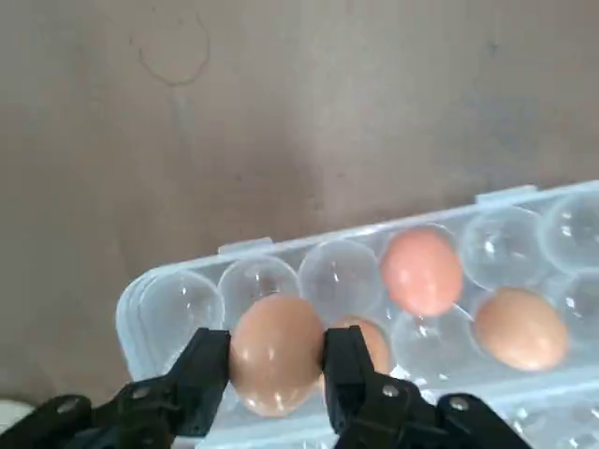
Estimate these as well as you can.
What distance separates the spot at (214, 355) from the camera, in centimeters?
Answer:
11.4 cm.
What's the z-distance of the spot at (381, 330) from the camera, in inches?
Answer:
Close to 8.4 in.
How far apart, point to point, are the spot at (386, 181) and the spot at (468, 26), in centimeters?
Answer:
Estimated: 10.0 cm.
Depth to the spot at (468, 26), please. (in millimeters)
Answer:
About 209 mm.
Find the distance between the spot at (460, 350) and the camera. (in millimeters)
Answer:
223 mm.
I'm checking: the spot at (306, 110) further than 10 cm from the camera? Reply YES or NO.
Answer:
YES.
